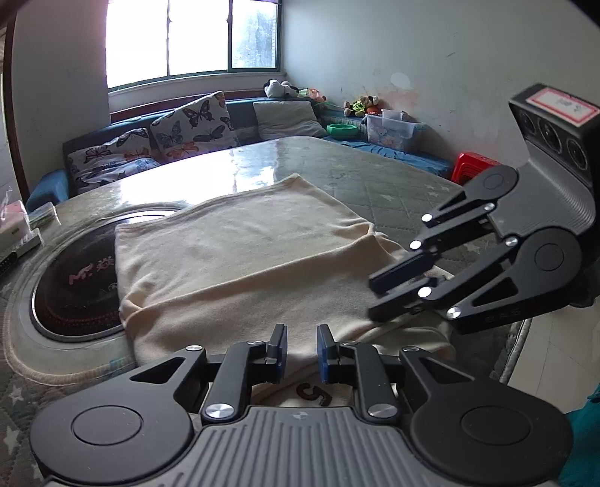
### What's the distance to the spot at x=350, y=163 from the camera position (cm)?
It's about 55 cm away.

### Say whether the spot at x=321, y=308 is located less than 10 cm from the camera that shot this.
no

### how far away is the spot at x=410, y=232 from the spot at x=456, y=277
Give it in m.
About 0.19 m, straight-line.

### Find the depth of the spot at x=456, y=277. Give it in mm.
144 mm.

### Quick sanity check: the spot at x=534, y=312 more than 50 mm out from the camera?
yes

